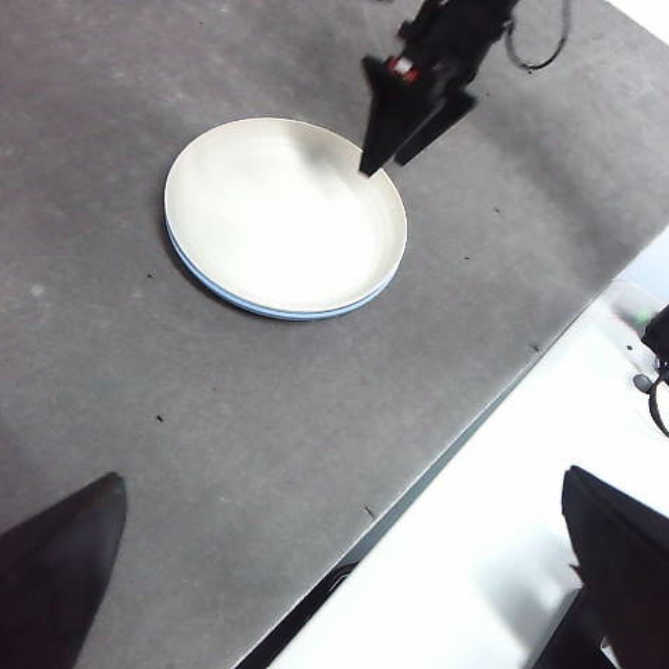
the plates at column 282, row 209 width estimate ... 206 mm.
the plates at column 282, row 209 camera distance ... 556 mm.
